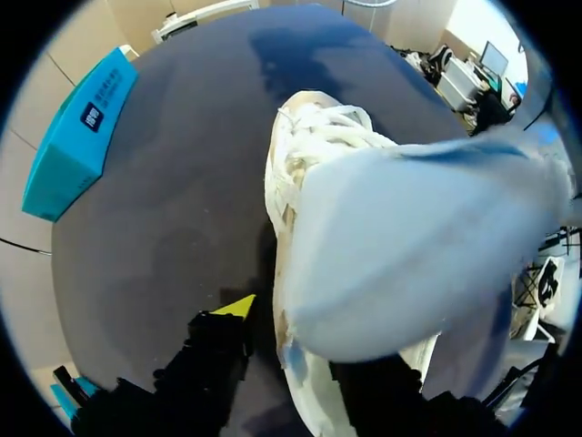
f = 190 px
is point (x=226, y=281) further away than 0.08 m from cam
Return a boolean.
true
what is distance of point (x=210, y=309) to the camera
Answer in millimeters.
161
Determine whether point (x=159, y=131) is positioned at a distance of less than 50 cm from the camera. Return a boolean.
true
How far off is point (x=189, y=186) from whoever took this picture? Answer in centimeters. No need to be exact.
19
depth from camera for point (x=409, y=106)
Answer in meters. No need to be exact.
0.21
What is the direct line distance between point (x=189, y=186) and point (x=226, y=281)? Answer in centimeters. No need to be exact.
11
